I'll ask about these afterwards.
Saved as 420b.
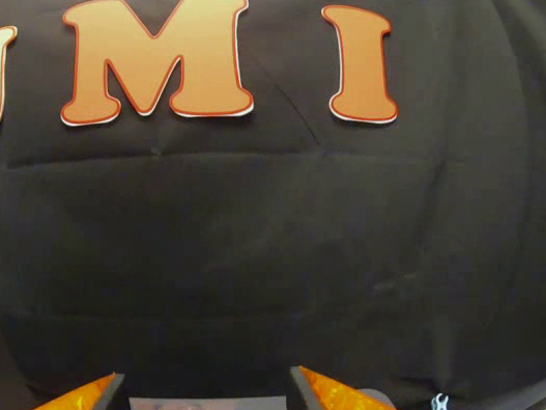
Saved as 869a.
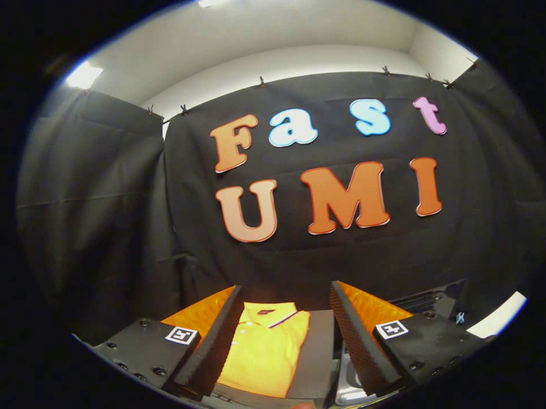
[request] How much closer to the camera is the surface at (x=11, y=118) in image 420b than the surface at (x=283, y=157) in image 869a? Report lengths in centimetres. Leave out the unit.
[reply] 32.1
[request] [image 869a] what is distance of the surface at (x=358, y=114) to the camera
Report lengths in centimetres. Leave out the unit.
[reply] 74.5
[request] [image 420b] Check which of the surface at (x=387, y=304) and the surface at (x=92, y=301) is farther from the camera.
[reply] surface at (x=387, y=304)
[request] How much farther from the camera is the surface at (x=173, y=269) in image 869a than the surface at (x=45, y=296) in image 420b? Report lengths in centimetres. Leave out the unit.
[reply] 20.5
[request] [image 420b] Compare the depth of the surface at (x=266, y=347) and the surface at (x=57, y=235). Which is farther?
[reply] surface at (x=266, y=347)
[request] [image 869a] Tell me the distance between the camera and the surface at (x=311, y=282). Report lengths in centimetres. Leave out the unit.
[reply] 78.6
